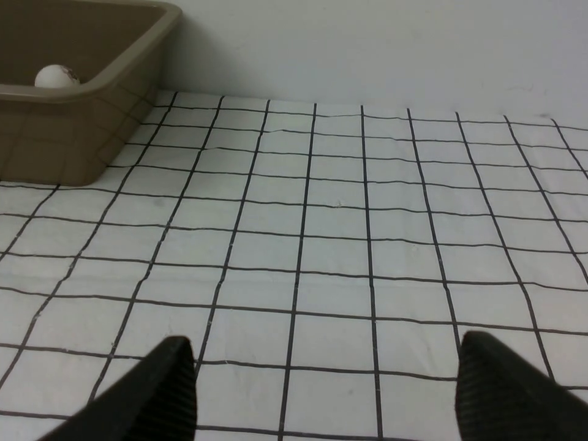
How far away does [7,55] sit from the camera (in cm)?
56.8

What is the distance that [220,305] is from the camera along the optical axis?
13.09 inches

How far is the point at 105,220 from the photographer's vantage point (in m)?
0.402

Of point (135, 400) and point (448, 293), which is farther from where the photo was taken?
point (448, 293)

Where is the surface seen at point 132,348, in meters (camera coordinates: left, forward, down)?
(0.088, 0.305, 0.070)

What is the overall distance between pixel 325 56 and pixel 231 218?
23.0cm

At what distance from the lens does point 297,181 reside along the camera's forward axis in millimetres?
454

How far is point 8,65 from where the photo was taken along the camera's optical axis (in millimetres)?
573

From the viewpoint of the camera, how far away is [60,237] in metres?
0.384

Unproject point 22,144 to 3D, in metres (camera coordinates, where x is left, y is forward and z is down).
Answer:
(0.195, 0.408, -0.054)

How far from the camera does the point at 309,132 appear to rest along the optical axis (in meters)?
0.528

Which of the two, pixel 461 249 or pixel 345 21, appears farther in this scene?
pixel 345 21

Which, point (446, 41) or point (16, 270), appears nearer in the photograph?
point (16, 270)

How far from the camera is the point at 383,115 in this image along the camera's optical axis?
0.562 meters

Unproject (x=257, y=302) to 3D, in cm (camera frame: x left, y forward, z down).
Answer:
(2.2, 33.6, 5.0)

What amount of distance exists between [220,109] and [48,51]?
0.578 feet

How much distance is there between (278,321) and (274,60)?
32.5 cm

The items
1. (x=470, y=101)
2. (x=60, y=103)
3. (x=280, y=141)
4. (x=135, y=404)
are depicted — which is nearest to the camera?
(x=135, y=404)

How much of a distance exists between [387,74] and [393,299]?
292 millimetres

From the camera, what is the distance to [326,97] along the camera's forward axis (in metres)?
0.578

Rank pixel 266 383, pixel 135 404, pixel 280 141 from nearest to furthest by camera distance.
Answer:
pixel 135 404 < pixel 266 383 < pixel 280 141

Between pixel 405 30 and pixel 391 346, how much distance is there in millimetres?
339

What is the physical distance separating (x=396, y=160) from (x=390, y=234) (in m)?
0.110
